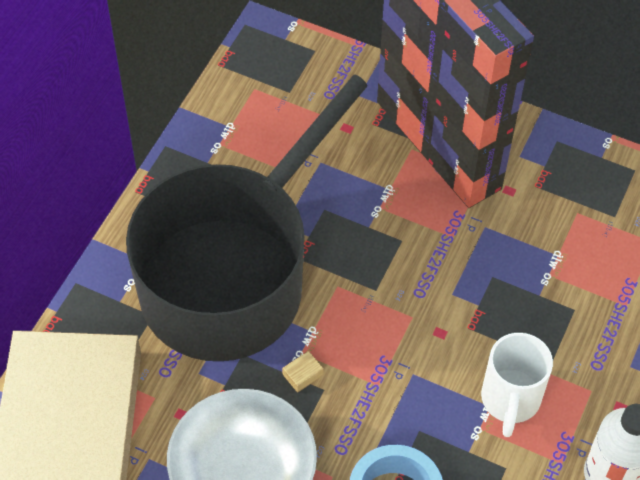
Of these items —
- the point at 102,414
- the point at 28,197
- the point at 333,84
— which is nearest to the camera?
the point at 102,414

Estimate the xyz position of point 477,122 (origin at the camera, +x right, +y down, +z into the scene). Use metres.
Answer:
(0.179, -0.134, 1.632)

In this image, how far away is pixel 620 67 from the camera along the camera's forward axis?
2.690 m

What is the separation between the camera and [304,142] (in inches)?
65.54

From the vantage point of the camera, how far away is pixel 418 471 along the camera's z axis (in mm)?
1553

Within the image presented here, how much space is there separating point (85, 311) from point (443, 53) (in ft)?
1.685

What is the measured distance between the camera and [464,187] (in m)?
1.748

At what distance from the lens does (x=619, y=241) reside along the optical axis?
1.745 meters

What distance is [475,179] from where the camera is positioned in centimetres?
171.7

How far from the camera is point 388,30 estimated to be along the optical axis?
1719mm

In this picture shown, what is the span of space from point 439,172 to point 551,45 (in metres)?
1.010

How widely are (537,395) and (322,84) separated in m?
0.533

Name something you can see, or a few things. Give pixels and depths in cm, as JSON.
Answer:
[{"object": "mug", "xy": [518, 369], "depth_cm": 164.4}, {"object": "pot", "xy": [225, 250], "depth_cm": 172.9}]

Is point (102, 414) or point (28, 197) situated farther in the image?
point (28, 197)

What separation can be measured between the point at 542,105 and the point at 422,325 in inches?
41.76

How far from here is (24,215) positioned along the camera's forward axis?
213.1 cm

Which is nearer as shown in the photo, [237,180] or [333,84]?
[237,180]

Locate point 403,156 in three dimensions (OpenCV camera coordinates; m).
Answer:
(0.105, -0.105, 1.810)
